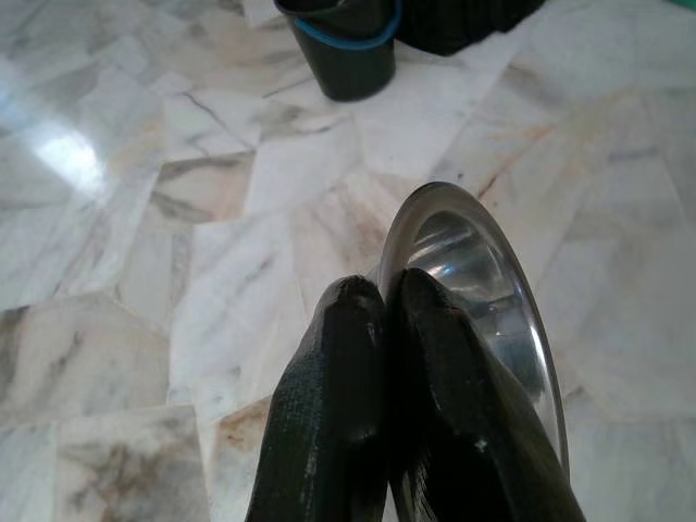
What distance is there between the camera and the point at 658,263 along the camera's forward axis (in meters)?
0.84

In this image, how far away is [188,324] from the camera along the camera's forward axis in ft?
3.19

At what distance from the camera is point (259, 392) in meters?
0.86

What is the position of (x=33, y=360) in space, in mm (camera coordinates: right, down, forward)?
(-759, 243, 1046)

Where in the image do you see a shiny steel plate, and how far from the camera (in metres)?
[480, 283], 0.180 metres

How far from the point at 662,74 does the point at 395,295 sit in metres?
1.25

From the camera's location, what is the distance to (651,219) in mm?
872

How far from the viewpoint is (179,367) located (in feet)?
3.04

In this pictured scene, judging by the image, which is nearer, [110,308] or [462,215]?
[462,215]

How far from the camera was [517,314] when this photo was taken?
18.6cm

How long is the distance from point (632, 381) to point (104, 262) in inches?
48.27

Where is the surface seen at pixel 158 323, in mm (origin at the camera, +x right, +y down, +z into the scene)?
(-438, 147, 998)

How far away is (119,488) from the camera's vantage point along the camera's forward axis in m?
0.84

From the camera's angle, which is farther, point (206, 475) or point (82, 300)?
point (82, 300)

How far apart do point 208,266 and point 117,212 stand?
0.40 m

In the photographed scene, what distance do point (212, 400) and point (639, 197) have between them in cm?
95.6

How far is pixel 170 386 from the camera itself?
0.91 meters
